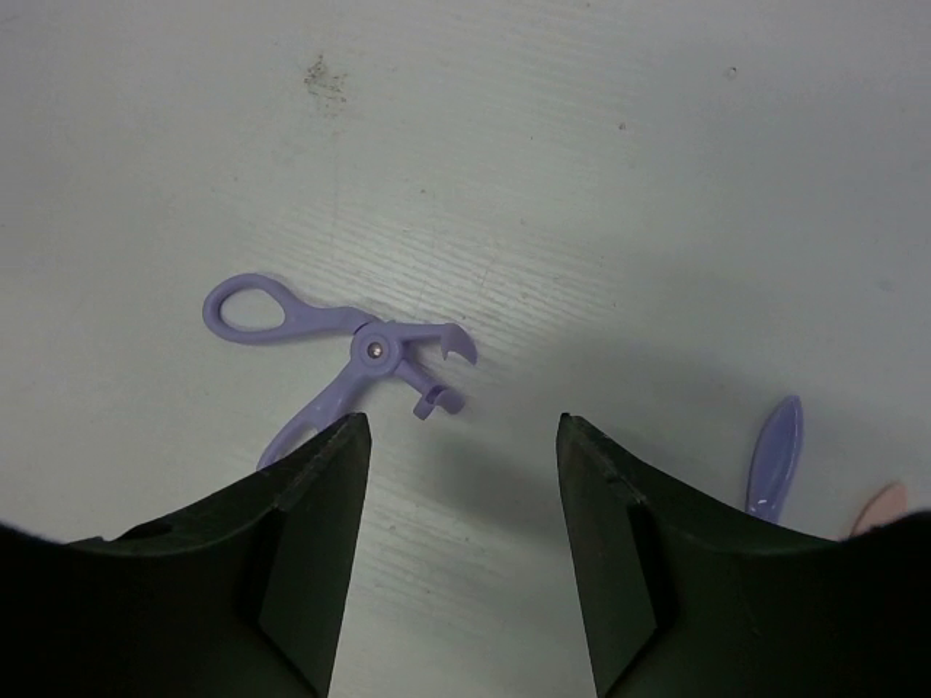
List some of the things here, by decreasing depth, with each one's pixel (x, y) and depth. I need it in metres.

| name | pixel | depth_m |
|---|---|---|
| purple plastic blade | [301, 319] | 0.198 |
| purple plastic blade | [434, 393] | 0.193 |
| purple plastic blade | [453, 338] | 0.190 |
| purple plastic scissors | [380, 349] | 0.187 |
| purple plastic blade | [778, 447] | 0.181 |
| pink plastic piece | [889, 505] | 0.177 |

